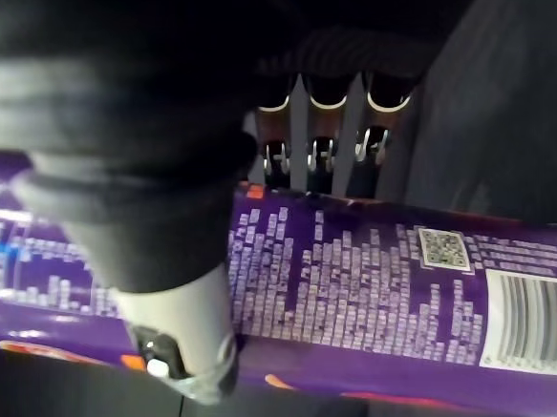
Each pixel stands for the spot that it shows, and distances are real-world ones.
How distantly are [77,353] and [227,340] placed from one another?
0.054 meters

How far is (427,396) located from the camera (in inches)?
3.61

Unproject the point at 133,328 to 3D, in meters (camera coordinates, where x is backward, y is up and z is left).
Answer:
(-0.068, -0.029, 0.035)

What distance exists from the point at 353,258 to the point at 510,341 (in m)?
0.055

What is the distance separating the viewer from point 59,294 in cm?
8.6

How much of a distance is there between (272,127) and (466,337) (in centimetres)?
10.8

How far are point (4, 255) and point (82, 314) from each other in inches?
1.18

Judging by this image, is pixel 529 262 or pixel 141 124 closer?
pixel 141 124

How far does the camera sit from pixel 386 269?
93mm

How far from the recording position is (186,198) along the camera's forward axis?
0.164 feet

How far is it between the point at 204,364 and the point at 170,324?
18mm

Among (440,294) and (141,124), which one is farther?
(440,294)

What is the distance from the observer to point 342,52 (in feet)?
0.212

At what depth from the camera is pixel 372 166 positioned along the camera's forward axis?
0.139m

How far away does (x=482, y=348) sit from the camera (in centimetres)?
9.0

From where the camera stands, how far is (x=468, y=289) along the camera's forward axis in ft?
0.306

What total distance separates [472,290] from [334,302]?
45 mm

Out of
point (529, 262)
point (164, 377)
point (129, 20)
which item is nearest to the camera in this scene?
point (129, 20)

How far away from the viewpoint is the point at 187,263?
0.196 feet

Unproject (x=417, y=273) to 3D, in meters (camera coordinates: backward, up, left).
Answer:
(-0.093, -0.021, -0.044)

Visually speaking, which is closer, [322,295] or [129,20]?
[129,20]

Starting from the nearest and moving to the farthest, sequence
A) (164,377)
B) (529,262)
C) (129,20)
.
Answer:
(129,20) < (164,377) < (529,262)

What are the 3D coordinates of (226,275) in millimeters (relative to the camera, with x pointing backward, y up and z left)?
(-72, -17, 13)
